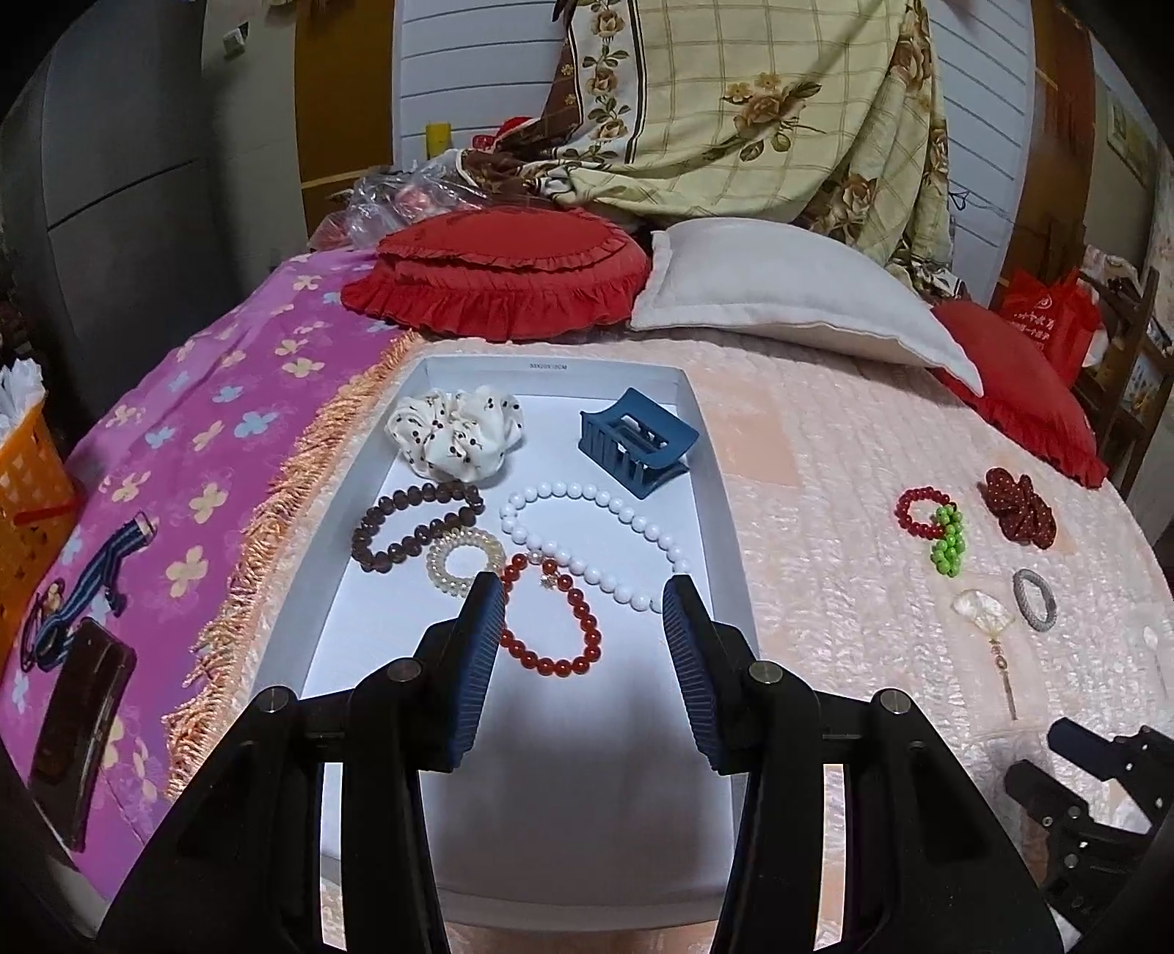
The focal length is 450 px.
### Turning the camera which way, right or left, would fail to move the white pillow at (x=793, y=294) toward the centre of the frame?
left

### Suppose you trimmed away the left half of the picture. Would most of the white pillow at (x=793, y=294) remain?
yes

